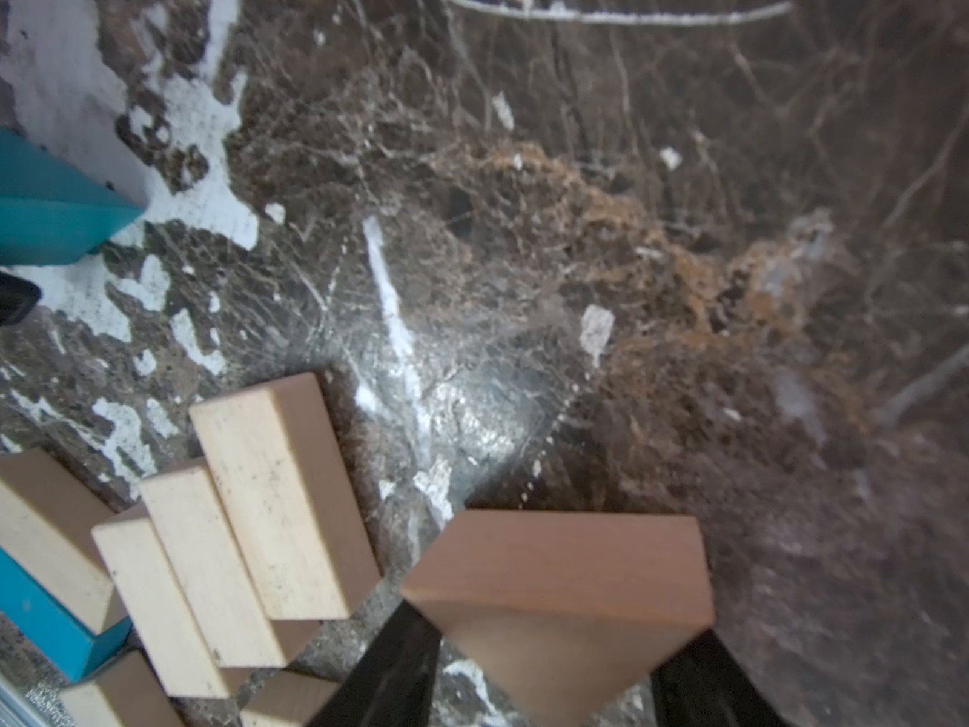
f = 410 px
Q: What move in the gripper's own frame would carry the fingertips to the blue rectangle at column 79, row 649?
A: 6.6 in left, 2.4 in down, 0.9 in forward
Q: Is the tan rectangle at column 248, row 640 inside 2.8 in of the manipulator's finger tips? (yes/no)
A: no
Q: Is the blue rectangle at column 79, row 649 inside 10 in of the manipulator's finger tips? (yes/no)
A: yes
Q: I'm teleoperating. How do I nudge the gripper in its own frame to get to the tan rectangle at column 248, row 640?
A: 3.4 in left, 1.3 in down, 0.4 in forward
